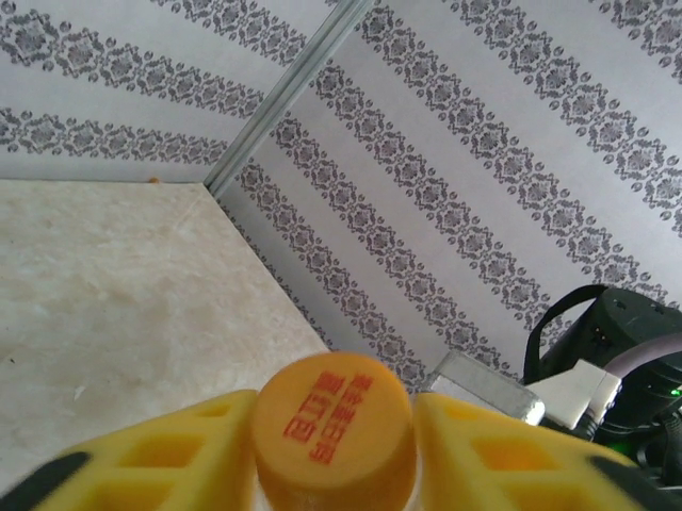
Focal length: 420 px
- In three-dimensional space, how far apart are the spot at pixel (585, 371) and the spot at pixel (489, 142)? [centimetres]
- 58.5 centimetres
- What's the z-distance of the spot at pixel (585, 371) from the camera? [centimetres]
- 21.0 centimetres
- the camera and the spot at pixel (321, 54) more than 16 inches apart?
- Yes
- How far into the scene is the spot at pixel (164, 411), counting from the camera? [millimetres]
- 511 millimetres
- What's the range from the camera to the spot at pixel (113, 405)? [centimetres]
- 47.3 centimetres
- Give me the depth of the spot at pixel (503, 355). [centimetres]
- 76.3 centimetres
